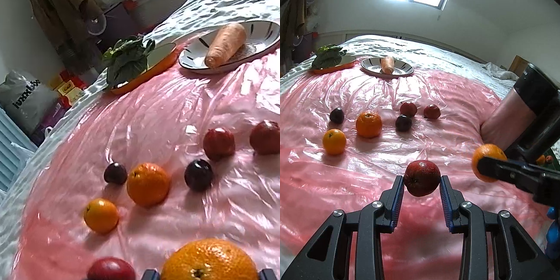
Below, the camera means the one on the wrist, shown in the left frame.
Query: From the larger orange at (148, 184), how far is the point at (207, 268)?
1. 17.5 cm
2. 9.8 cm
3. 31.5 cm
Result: 1. 17.5 cm
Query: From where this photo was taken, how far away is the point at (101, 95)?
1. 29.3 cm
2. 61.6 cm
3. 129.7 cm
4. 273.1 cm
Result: 2. 61.6 cm
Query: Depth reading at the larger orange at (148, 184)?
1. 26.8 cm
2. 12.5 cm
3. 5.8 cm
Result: 1. 26.8 cm
